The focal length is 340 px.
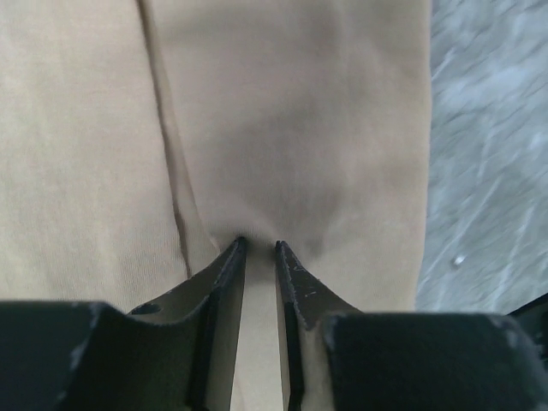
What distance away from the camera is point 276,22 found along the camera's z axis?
12.2 centimetres

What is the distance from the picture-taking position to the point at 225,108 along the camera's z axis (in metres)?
0.129

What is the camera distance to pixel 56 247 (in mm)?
128

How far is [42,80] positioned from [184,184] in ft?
0.191

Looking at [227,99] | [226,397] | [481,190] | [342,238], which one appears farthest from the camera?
[481,190]

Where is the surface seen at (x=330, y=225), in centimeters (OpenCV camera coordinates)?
(2.8, 0.9, 16.0)

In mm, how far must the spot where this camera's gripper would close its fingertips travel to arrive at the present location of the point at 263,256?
10

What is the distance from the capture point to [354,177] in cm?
15.5

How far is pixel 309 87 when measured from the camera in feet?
0.450

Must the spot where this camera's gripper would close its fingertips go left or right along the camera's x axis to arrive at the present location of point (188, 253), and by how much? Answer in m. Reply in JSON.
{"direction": "left", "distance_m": 0.031}

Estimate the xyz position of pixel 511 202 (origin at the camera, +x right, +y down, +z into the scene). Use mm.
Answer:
(142, -3, 197)

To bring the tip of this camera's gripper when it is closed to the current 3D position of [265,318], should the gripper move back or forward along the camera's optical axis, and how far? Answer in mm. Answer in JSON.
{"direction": "forward", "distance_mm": 22}

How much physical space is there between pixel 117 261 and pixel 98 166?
40mm

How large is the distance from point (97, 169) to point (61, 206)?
0.020 m

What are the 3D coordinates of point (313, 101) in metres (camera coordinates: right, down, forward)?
(0.017, -0.044, 0.140)

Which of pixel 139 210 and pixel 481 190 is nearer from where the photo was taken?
pixel 139 210

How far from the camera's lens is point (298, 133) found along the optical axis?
14.2 cm

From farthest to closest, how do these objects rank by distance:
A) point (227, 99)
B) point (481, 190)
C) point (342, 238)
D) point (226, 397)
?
point (481, 190)
point (342, 238)
point (227, 99)
point (226, 397)

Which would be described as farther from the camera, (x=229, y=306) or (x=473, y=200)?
(x=473, y=200)

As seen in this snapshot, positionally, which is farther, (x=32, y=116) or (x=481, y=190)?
(x=481, y=190)

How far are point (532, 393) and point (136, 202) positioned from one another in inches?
5.07

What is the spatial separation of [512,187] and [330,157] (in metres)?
0.122

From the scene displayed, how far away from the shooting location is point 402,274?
0.189m

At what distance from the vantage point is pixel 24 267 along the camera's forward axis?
127 millimetres

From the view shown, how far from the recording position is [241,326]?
16.8cm

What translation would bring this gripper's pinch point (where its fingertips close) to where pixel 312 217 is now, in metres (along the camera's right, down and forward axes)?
(0.024, -0.013, 0.006)

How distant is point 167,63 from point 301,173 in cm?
6.8
